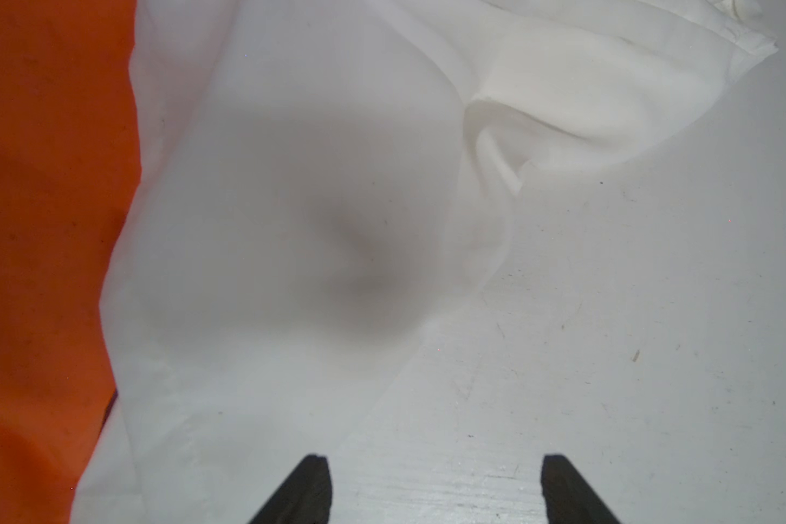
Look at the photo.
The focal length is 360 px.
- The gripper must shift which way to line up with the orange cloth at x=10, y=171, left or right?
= left
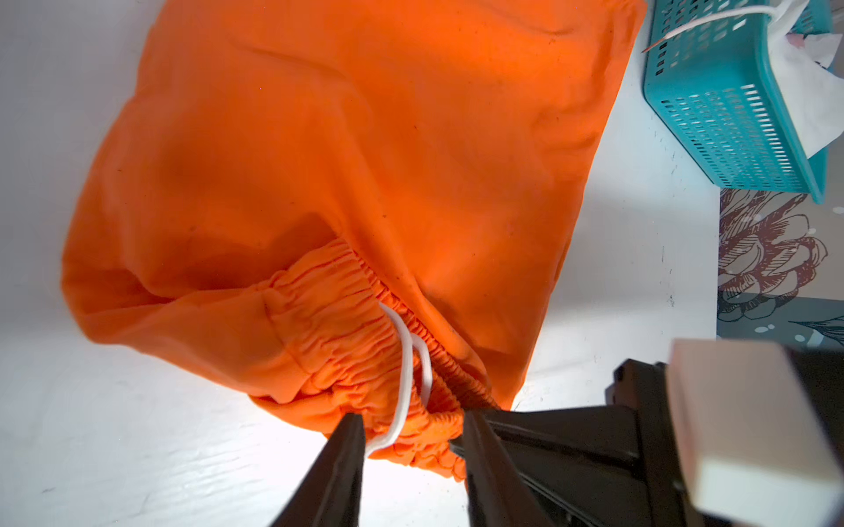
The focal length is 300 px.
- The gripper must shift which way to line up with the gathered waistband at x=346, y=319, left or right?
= left
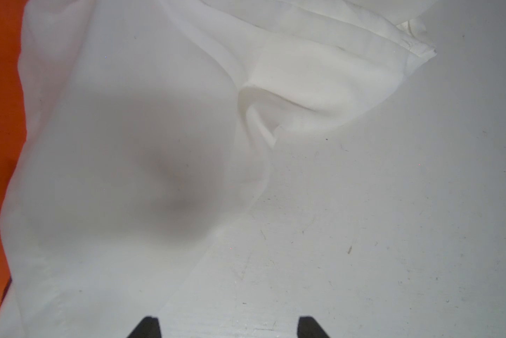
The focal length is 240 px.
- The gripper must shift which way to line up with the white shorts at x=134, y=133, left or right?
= left
